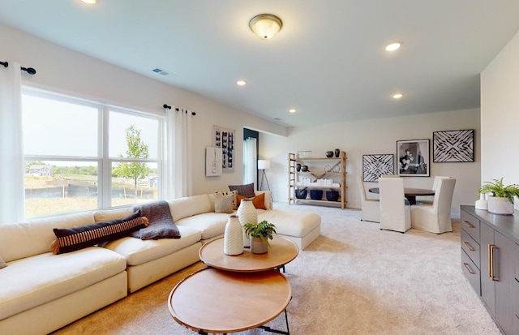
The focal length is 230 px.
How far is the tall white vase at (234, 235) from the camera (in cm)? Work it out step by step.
Edges: (233, 214), (233, 255)
True size ~ 35.6 cm
Apparent size = 255 - 214 = 41 px
Depth = focal length * true size / apparent size = 230 * 35.6 / 41 = 199.7 cm
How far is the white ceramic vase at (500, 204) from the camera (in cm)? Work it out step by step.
Edges: (487, 204), (514, 207)
True size ~ 23.9 cm
Apparent size = sqrt((514 - 487)**2 + (207 - 204)**2) = 27 px
Depth = focal length * true size / apparent size = 230 * 23.9 / 27 = 203.6 cm
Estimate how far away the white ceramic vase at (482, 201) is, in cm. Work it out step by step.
Edges: (481, 193), (481, 210)
True size ~ 16.1 cm
Apparent size = 210 - 193 = 17 px
Depth = focal length * true size / apparent size = 230 * 16.1 / 17 = 217.8 cm
